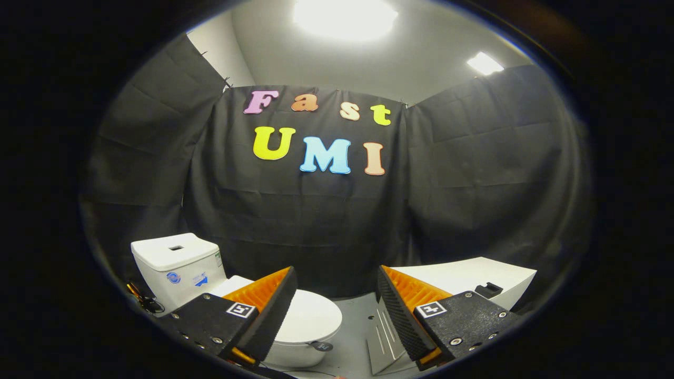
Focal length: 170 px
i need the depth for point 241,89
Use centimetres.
It's about 115.7 centimetres away.
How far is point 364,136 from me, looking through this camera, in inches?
About 53.5 inches from the camera.
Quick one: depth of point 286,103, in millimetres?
Depth: 1270 millimetres.
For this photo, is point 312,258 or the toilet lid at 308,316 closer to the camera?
The toilet lid at 308,316, I think.
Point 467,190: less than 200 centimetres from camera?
yes
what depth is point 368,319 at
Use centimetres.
It's about 81.7 centimetres away.
